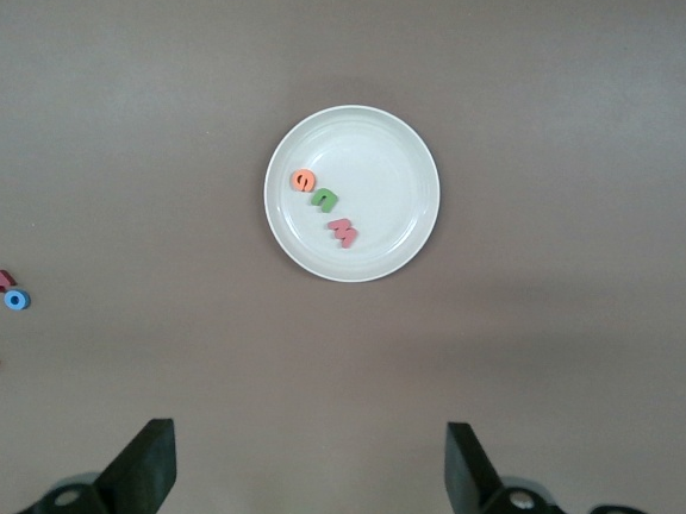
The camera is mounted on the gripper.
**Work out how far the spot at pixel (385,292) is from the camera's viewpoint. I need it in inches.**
Close to 22 inches.

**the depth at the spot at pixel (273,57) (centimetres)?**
I'd estimate 52 centimetres.

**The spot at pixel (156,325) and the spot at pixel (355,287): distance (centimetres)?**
Approximately 25 centimetres.

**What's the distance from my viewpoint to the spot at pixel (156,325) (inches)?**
That's 23 inches.

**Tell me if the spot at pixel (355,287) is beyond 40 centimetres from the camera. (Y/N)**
Y

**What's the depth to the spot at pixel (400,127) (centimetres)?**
The depth is 51 centimetres.

